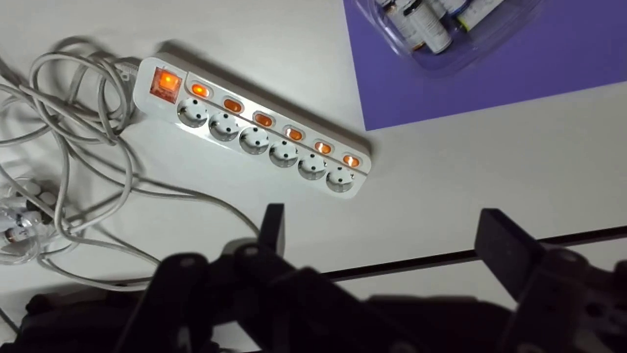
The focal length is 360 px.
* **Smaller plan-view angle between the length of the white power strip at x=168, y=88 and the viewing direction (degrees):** 70
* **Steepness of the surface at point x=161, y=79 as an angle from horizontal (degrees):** 6
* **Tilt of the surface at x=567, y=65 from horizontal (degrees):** 1
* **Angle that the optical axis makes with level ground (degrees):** 63
